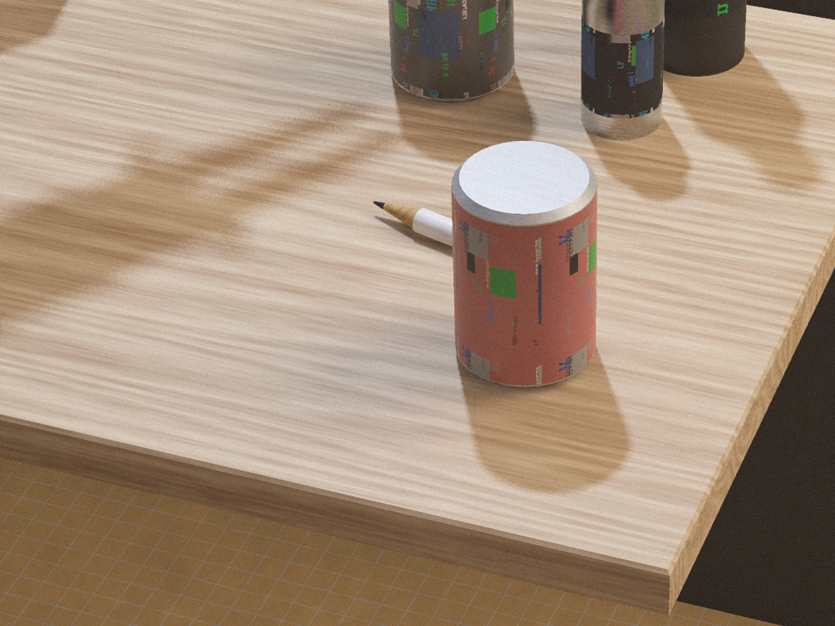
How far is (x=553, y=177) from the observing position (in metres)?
1.534

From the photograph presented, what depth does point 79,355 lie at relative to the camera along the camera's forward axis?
1.607 meters

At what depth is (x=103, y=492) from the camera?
2792 mm

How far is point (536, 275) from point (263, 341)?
169mm

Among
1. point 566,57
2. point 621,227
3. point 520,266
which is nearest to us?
point 520,266

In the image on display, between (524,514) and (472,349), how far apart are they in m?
0.114

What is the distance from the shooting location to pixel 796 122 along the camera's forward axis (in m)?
1.769

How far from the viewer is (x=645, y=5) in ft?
5.613

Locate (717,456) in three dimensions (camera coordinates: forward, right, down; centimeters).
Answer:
(152.5, 15.1, 7.2)

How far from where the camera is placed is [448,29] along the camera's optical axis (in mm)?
1762

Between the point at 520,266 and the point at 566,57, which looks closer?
the point at 520,266

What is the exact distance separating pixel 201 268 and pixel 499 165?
20.9 cm

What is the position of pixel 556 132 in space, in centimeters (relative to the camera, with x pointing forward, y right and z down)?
(176.7, 8.1, -10.5)

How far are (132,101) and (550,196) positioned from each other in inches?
14.88

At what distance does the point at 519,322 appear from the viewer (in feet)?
5.064

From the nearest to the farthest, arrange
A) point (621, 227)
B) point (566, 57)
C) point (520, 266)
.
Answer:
point (520, 266), point (621, 227), point (566, 57)

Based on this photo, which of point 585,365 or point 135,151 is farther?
point 135,151

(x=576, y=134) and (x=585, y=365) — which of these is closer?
(x=585, y=365)

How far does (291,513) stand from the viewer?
152.8cm

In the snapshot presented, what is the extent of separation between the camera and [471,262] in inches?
60.47

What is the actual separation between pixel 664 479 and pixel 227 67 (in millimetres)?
464

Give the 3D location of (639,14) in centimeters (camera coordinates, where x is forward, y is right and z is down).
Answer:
(171.0, 12.5, -16.8)

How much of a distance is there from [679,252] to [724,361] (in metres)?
0.101
